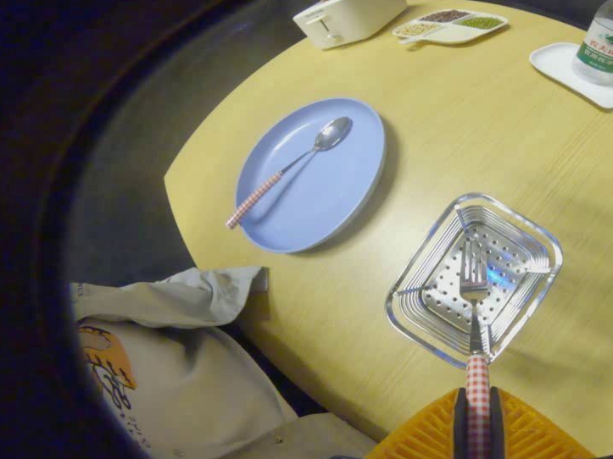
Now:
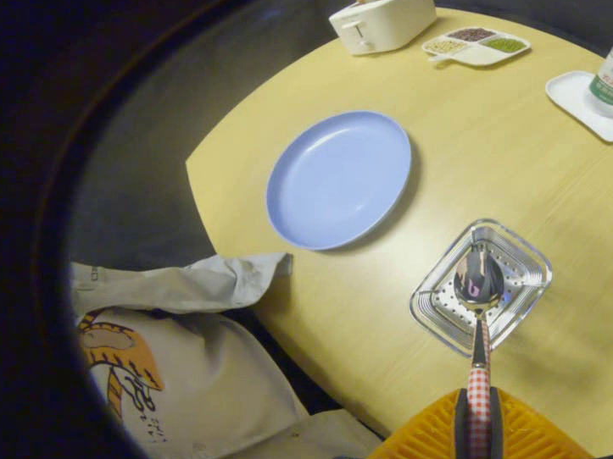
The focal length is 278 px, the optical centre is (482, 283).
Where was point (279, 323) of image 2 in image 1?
[265, 334]
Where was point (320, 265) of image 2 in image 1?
[298, 269]
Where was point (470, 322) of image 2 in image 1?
[468, 319]
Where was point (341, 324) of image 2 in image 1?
[327, 331]
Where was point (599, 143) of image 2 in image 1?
[595, 111]
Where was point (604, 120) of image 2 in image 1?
[596, 88]
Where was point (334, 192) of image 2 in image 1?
[307, 186]
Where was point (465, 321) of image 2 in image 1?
[463, 319]
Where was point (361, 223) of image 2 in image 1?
[337, 218]
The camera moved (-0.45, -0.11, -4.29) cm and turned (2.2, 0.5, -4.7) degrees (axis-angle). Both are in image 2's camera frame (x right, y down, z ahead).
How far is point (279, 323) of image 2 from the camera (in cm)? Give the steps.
Same point in image 1: (265, 334)
Lens distortion: too large to triangulate
Depth by eye ≈ 31.6 cm
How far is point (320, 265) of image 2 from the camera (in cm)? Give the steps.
Same point in image 1: (298, 269)
Lens distortion: too large to triangulate
Depth by eye ≈ 31.3 cm
